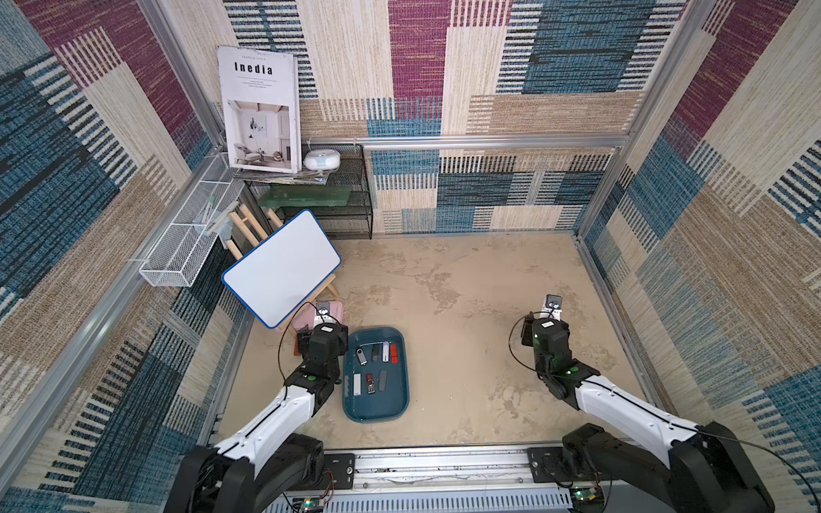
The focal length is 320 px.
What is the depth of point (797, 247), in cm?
56.0
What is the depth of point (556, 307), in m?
0.734
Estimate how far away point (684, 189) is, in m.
0.792
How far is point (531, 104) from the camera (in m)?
0.896
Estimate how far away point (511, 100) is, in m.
0.884
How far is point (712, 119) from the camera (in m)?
0.711
